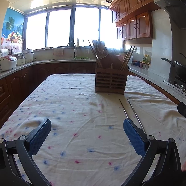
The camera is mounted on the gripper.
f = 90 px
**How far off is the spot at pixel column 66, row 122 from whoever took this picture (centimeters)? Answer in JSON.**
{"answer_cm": 22.3}

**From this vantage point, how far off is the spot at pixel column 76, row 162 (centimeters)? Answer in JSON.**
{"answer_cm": 12.6}

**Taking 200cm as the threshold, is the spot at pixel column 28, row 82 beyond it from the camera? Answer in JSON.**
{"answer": false}

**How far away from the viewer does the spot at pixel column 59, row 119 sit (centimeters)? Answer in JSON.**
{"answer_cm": 22.7}

